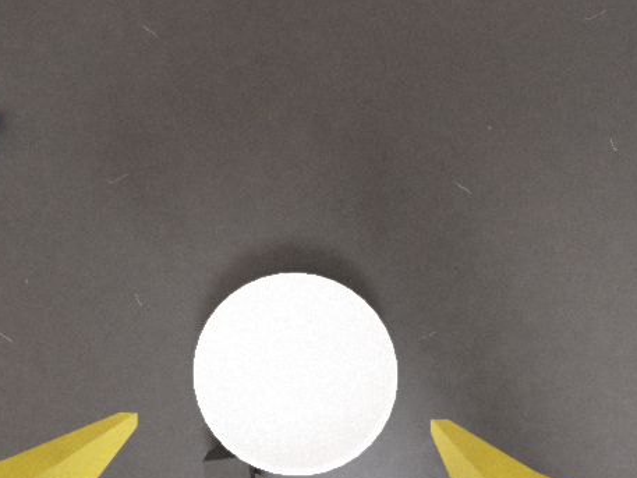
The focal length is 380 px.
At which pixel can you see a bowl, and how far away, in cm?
[296, 374], 18.6 cm

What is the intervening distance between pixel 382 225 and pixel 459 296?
0.168ft

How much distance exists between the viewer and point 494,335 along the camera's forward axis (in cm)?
18.6

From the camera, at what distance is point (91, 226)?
0.633ft

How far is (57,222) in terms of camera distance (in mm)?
194

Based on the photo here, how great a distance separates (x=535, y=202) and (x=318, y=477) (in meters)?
0.173

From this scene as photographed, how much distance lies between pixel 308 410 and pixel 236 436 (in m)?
0.036

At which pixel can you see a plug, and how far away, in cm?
(230,474), 17.7 cm

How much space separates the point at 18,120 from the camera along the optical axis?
7.61 inches

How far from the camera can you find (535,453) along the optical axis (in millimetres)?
187

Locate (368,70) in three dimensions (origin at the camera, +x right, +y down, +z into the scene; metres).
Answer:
(0.024, -0.082, 0.186)

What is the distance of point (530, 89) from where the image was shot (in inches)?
7.22

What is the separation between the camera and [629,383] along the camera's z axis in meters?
0.184

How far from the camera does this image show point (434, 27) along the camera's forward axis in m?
0.185

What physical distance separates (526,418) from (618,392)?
0.046 m

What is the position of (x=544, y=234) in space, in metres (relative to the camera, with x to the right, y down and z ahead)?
(0.109, -0.002, 0.184)
